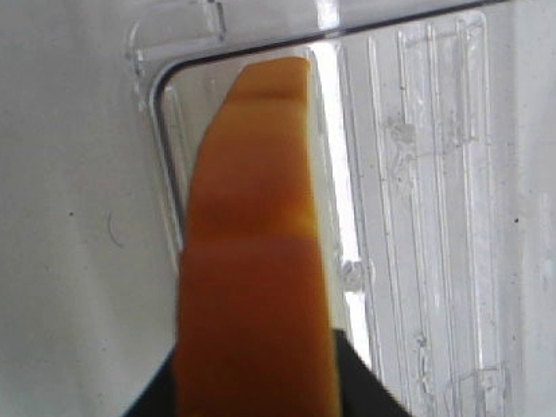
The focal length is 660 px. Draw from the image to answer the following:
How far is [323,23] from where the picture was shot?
20.1cm

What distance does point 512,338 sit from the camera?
10.47 inches

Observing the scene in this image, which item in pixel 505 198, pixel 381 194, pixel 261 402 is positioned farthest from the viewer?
pixel 505 198

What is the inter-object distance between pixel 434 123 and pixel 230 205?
0.506 feet

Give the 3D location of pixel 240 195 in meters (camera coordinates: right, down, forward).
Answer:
(-0.005, -0.002, 0.089)

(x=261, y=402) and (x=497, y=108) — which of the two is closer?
(x=261, y=402)

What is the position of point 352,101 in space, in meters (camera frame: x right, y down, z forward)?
(0.024, -0.034, 0.212)

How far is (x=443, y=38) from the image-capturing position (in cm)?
22.1

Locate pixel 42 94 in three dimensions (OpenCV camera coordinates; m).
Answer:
(-0.062, -0.030, 0.173)

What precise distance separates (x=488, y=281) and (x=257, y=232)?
191mm

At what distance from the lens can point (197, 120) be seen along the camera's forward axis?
0.193 metres

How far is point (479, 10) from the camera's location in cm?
22.2

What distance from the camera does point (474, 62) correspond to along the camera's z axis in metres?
0.227

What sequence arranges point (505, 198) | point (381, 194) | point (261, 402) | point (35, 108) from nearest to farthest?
point (261, 402) → point (35, 108) → point (381, 194) → point (505, 198)

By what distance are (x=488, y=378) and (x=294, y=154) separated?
20.0 cm

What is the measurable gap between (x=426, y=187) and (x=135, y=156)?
0.102m

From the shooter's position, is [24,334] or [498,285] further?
[498,285]

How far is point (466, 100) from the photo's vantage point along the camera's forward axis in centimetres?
23.0

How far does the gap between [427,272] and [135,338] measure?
0.106m

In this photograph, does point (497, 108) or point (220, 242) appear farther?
point (497, 108)

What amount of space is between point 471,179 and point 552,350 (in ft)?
0.297

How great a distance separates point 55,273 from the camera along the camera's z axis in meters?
0.186

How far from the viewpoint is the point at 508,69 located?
0.233 metres
